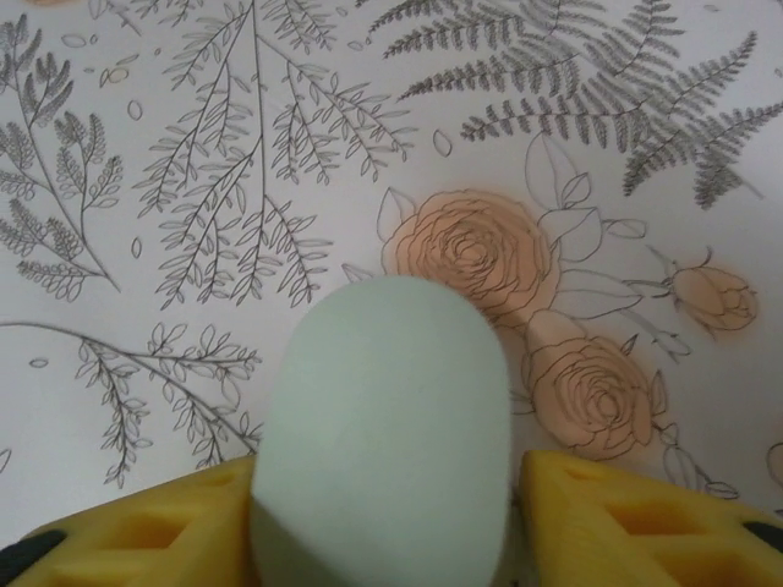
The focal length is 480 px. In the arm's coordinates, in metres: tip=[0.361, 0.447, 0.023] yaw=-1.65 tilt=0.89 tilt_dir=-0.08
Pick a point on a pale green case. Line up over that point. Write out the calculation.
Pale green case: pixel (385, 391)
Where the gripper would land: (401, 475)
Error right in the picture: about -0.003 m
Error up in the picture: about 0.011 m
Picture right, in the arm's axes = (cos(yaw), sin(yaw)) = (cos(-1.65), sin(-1.65)) = (-0.079, -0.997)
Picture up, in the arm's axes = (-sin(yaw), cos(yaw)) = (0.997, -0.079)
Move = error right * picture right + error up * picture up = -0.003 * (-0.079, -0.997) + 0.011 * (0.997, -0.079) = (0.011, 0.002) m
New position = tip + move = (0.361, 0.447) + (0.011, 0.002) = (0.372, 0.449) m
Distance to move = sqrt(0.011^2 + 0.002^2) = 0.011 m
Lined up to begin with (within 0.02 m)? 0.011 < 0.02, so yes
